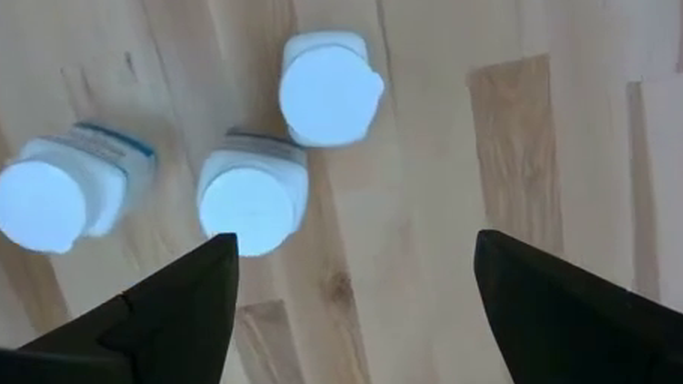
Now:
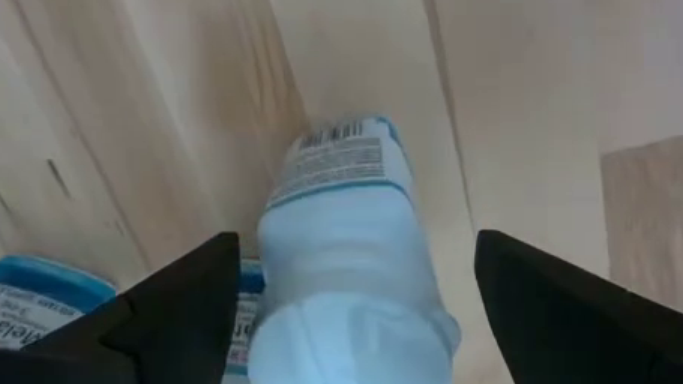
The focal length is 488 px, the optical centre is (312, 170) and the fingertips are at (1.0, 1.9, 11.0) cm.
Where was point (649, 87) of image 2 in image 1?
[491, 31]
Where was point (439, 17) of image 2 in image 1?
out of view
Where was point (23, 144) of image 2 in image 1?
[110, 39]
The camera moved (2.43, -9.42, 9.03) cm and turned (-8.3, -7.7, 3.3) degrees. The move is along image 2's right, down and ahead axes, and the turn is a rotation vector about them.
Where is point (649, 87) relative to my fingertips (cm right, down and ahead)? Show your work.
Match in image 1: (491, 31)
Lens distortion: small
Corrected for the turn = (491, 31) rotated by (8.3, 7.7, -3.3) degrees = (571, -75)
Shift in y = -75 − 87 = -162 px
Pixels from centre = -75 − 170 = -245 px
Depth = (focal length × move down − pixels from centre × move ahead) / shift = (488 × (-9.42) − (-245) × 9.03) / (-162) = (-4596.96 − (-2212.35)) / (-162) = -2384.61 / (-162) = 14.7 cm
Right of the camera = (x − centre x) × depth / focal length = (649 − 312) × 14.7 / 488 = 10.2 cm
Down from the camera = (y − centre y) × depth / focal length = (87 − 170) × 14.7 / 488 = -2.5 cm
From the fingertips = (right, down, depth) − fingertips = (10.2, -2.5, 14.7) − (1.0, 1.9, 11.0) = (9.2, -4.4, 3.7) cm
If I closed now, would that point be between the fingertips? no
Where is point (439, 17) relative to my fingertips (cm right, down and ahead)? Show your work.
Match in image 1: out of view, so can't triangulate
Depth ≈ 14.3 cm
Right of the camera = (x − centre x) × depth / focal length = (439 − 312) × 14.3 / 488 = 3.7 cm
Down from the camera = (y − centre y) × depth / focal length = (17 − 170) × 14.3 / 488 = -4.5 cm
From the fingertips = (right, down, depth) − fingertips = (3.7, -4.5, 14.3) − (1.0, 1.9, 11.0) = (2.7, -6.4, 3.3) cm
If I closed now, would that point be between the fingertips? no
